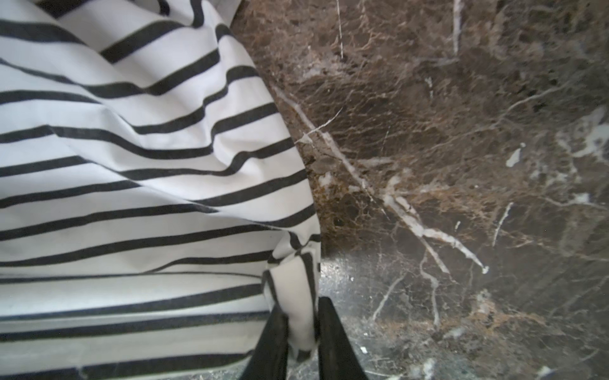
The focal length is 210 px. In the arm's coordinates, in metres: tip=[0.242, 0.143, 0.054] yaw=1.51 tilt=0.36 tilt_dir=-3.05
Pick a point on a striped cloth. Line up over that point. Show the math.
Striped cloth: pixel (178, 145)
Spot straight below the gripper: (302, 310)
Gap right in the image ≈ -0.071 m
Gap up in the image ≈ 0.070 m
Image right, in the arm's axes = (cos(yaw), sin(yaw)) = (cos(1.51), sin(1.51)) = (0.061, 0.998)
Image up, in the arm's axes = (-sin(yaw), cos(yaw)) = (-0.998, 0.061)
Move = gap right × image right + gap up × image up = -0.071 × (0.061, 0.998) + 0.070 × (-0.998, 0.061) = (-0.074, -0.067) m
New position = tip + move = (0.242, 0.143) + (-0.074, -0.067) = (0.168, 0.076) m
Length of the move = √((-0.074)² + (-0.067)²) = 0.100 m
Lined up before moving (within 0.02 m)? 0.100 ≥ 0.02, so no
